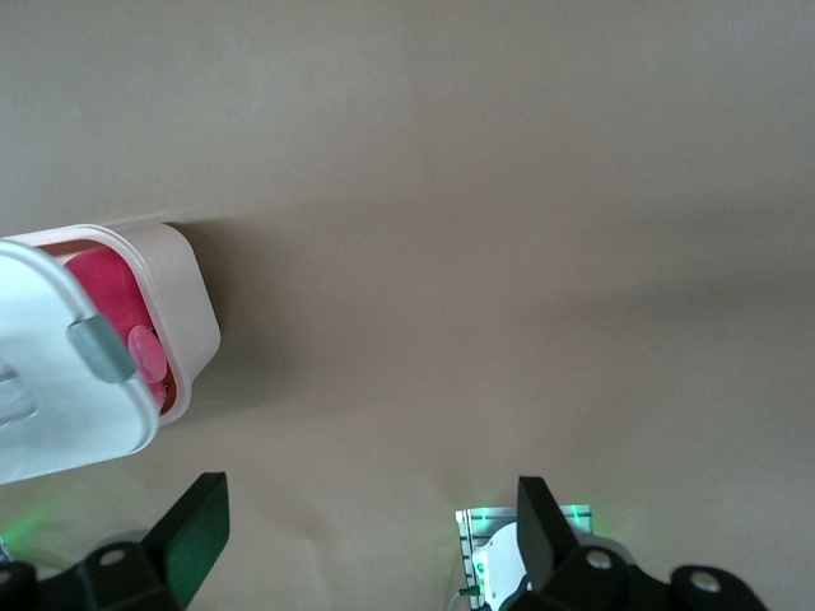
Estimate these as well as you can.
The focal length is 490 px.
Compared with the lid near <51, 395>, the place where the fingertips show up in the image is lower.
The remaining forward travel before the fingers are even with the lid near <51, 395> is 26.0cm.
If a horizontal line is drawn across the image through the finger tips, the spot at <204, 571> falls below it.
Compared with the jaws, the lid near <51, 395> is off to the left.
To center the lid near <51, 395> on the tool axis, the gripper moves 29.9cm left and 4.7cm down.
